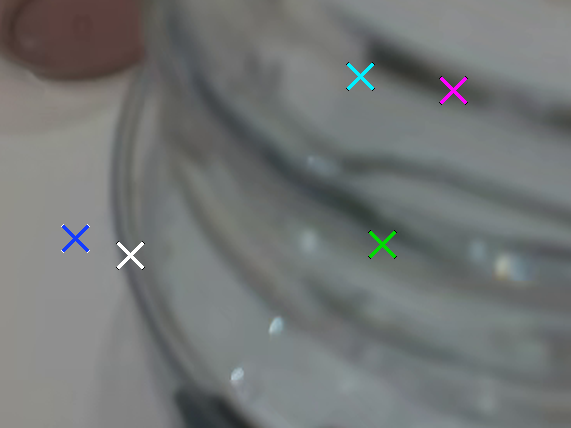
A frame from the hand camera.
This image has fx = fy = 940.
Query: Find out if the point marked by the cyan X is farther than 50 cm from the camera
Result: Nope.
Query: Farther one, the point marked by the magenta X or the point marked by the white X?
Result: point marked by the magenta X
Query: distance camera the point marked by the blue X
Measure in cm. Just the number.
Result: 22.8
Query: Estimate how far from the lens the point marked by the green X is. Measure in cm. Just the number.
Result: 23.5
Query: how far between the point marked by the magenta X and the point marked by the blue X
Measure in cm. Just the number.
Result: 11.4
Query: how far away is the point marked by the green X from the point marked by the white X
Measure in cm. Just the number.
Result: 6.1
